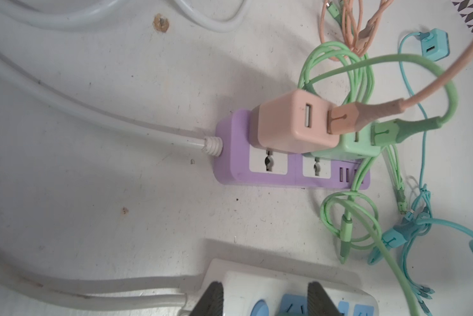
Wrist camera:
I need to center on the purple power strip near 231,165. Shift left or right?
The purple power strip near 231,165? left.

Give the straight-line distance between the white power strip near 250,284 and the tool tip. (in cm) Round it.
That's about 6 cm.

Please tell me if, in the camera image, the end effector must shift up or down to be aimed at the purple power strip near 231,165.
Head up to aim at the purple power strip near 231,165.

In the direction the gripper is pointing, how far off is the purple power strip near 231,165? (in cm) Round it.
About 7 cm.

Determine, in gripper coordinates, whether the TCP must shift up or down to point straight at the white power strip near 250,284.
For pointing at the white power strip near 250,284, the required vertical shift in the end effector's frame is down.

